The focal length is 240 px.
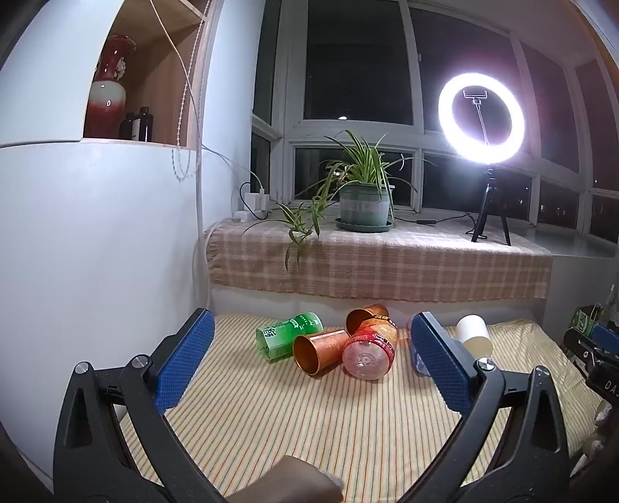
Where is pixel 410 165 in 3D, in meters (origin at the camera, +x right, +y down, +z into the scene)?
(0.517, -0.416, 1.109)

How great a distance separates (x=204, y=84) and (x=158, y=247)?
0.39 m

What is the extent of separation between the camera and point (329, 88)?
1070 mm

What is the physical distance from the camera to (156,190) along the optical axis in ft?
1.21

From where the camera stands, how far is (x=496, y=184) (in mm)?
468

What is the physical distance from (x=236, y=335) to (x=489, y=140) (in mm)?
776

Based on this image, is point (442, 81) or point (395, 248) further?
point (442, 81)

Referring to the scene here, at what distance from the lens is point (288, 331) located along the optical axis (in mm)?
392

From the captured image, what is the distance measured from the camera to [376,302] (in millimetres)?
498

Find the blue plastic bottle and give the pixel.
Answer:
(416, 358)

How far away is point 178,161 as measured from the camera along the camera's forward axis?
418mm

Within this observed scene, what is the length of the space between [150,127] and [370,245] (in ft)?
1.94

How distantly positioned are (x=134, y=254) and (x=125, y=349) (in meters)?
0.17

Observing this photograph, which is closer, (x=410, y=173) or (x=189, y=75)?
(x=189, y=75)

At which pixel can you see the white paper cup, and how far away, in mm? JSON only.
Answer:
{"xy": [474, 335], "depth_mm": 324}

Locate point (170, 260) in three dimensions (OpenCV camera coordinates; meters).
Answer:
(-0.288, 0.031, 0.427)

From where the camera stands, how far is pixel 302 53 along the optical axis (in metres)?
1.00

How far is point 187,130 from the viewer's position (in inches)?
17.63

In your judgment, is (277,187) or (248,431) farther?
(277,187)
